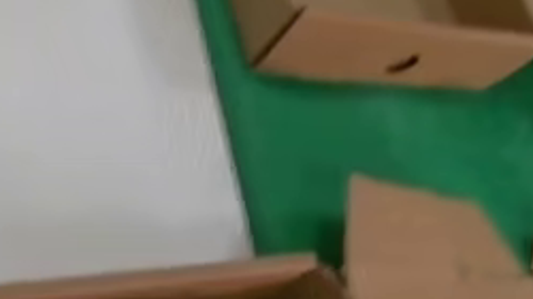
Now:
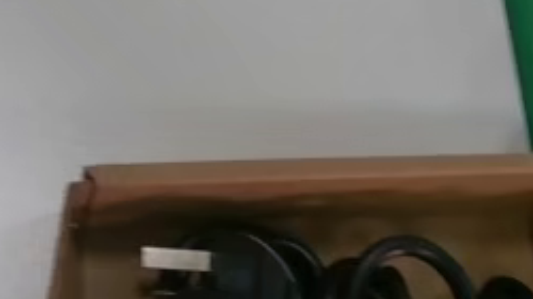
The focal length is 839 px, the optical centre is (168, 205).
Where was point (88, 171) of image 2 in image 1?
out of view
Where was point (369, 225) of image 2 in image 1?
out of view
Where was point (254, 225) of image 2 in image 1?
out of view
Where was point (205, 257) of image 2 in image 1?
out of view
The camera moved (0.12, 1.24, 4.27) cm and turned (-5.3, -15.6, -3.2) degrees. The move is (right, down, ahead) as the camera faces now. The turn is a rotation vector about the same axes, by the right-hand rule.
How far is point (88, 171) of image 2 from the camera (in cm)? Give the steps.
Same point in image 1: out of view, so can't triangulate
Depth ~ 24.2 cm
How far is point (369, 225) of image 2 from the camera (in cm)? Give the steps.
Same point in image 1: out of view, so can't triangulate
Depth ~ 30.1 cm
